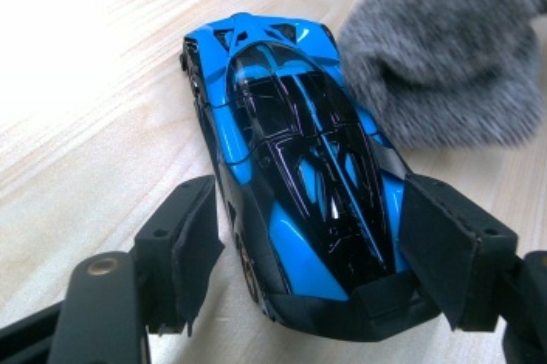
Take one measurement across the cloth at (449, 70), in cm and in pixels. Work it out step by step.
Real size ≈ 7.5 cm
Edges: (343, 70), (538, 70)
Apparent size = 538 - 343 = 195 px
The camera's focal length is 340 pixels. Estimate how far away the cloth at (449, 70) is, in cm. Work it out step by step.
Distance from the camera = focal length × real size / apparent size = 340 × 7.5 / 195 = 13.1 cm
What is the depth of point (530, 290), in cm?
5.9
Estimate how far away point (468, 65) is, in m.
0.123
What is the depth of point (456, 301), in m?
0.071
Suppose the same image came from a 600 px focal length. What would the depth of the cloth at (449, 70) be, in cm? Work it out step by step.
Distance from the camera = focal length × real size / apparent size = 600 × 7.5 / 195 = 23.1 cm
